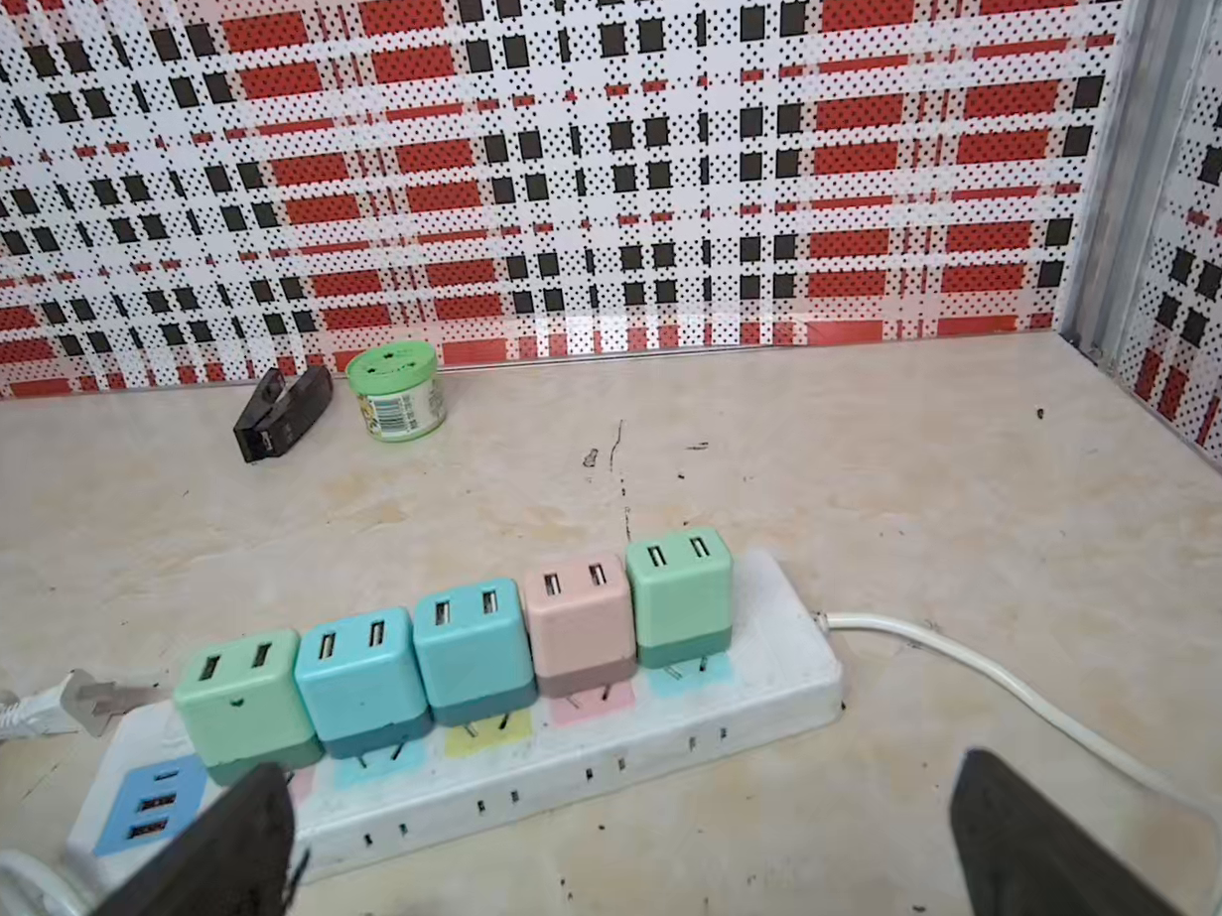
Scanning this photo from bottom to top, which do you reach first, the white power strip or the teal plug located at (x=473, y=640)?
the white power strip
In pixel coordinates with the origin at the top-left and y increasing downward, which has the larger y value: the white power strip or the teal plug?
the white power strip
